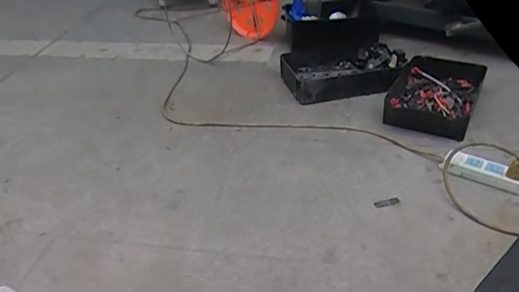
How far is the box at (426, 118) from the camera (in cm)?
128.6
